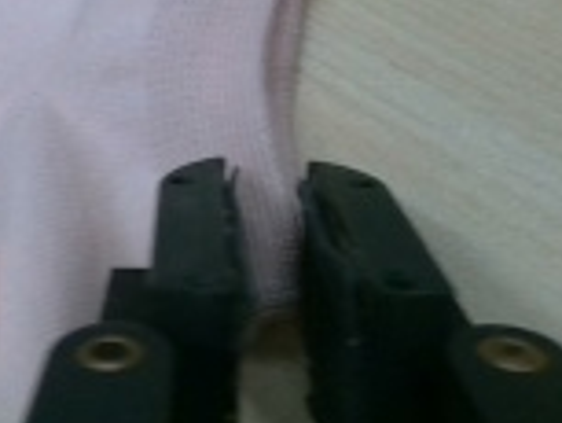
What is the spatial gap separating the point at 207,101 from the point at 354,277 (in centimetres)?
3.4

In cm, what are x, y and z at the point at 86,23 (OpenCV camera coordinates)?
(-2.7, -2.6, 10.8)

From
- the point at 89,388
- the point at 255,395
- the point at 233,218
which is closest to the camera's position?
the point at 89,388

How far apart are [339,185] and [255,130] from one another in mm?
14

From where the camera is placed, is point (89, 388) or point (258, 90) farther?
point (258, 90)

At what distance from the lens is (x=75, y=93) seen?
103 millimetres

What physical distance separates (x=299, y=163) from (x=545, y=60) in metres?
0.04

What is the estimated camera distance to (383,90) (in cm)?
12.4

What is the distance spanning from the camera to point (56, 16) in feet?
0.37

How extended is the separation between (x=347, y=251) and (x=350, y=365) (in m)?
0.01

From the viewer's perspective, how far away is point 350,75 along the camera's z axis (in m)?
0.12

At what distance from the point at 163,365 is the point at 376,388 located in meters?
0.02

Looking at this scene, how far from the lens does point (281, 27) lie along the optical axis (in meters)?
0.11

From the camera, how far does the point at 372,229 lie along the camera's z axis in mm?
82

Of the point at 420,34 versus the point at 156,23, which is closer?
the point at 156,23

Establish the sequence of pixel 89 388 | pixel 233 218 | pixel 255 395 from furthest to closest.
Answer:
pixel 255 395
pixel 233 218
pixel 89 388

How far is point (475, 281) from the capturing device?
114 mm

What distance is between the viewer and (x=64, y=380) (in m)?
0.06

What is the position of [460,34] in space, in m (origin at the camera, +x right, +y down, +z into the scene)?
(0.028, -0.027, 0.126)

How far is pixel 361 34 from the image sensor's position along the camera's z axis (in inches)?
5.02

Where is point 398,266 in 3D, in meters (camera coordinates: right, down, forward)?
(0.011, 0.005, 0.077)

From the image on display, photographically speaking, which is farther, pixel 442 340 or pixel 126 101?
pixel 126 101

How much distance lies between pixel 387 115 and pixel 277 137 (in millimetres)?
30
